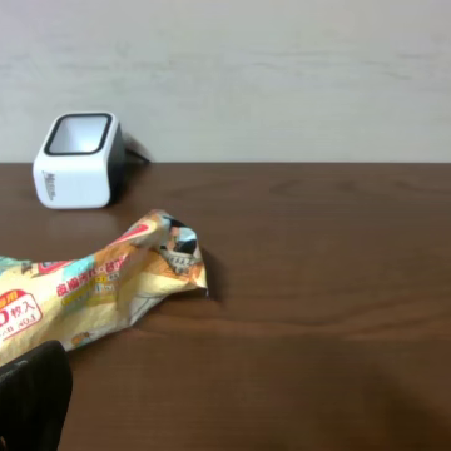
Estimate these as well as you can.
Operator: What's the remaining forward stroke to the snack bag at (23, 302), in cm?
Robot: ~13.8 cm
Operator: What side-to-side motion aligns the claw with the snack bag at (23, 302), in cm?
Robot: 15.4 cm left
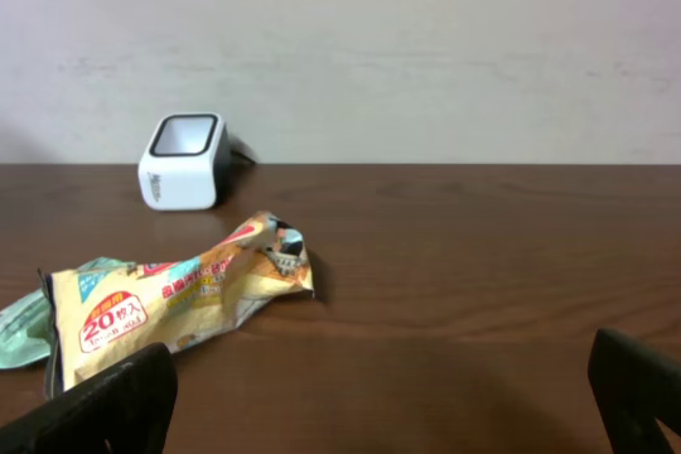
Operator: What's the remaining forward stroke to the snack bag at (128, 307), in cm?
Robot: ~13.7 cm
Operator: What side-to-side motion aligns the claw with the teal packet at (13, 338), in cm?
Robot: 25.8 cm left
